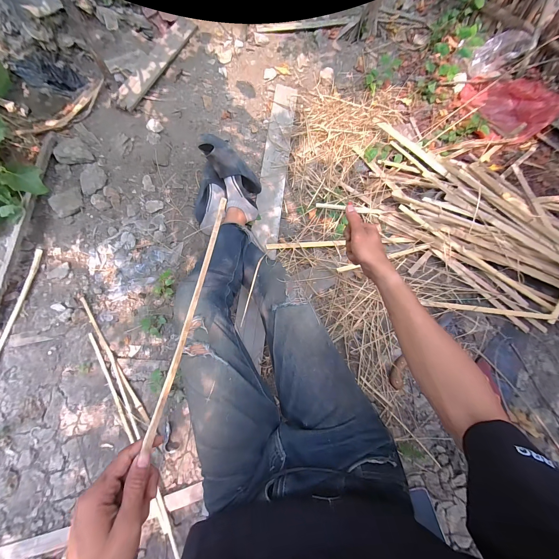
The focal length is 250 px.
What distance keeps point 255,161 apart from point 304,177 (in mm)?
235

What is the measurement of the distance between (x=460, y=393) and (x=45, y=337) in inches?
45.10

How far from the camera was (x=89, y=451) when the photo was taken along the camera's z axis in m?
0.728

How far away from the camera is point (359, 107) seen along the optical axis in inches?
45.05

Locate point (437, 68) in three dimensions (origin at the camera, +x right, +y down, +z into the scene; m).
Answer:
(0.753, -1.001, 1.193)

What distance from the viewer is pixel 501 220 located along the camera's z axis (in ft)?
2.898

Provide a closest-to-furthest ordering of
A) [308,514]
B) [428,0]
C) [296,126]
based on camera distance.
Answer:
[308,514] → [296,126] → [428,0]

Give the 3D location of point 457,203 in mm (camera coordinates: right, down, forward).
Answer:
(649, -279, 915)

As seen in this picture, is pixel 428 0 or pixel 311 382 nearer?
pixel 311 382

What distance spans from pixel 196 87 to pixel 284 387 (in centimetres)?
129.6

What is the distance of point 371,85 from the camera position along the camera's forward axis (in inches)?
46.60

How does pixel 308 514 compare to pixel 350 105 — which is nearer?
pixel 308 514

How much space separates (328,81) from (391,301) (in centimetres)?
122.3

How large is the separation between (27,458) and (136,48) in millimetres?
1553

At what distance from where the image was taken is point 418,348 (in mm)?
393

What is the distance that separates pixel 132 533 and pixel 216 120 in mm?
1289

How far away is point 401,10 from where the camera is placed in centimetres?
130.1

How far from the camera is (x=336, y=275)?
89.2 centimetres

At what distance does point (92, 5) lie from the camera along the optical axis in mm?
1034

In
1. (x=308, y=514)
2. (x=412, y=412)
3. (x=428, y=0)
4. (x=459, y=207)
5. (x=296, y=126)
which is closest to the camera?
(x=308, y=514)

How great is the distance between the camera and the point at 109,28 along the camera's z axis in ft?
3.530

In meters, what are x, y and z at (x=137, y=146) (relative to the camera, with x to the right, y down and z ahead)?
(-0.585, -0.549, 1.037)

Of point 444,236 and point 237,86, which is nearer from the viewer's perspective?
point 444,236
